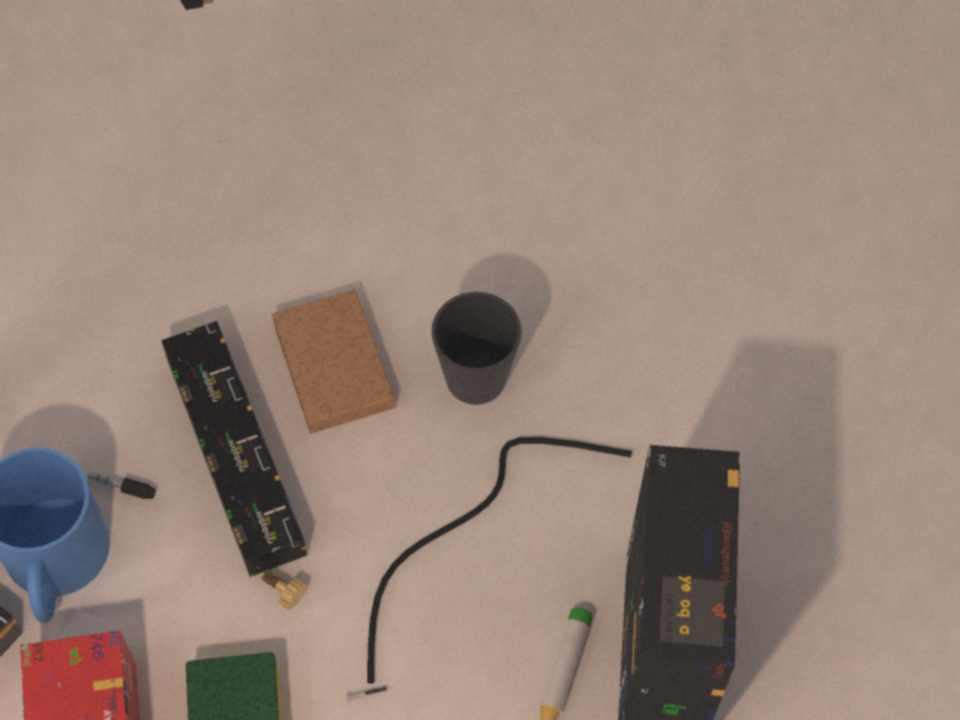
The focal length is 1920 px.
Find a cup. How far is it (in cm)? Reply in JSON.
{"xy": [476, 344], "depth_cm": 155.5}
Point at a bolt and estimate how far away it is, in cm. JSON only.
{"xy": [286, 589], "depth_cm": 144.9}
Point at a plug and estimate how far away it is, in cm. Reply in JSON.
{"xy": [125, 485], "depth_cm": 149.9}
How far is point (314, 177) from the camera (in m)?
1.644
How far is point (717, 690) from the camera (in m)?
1.286
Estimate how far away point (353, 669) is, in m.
1.445
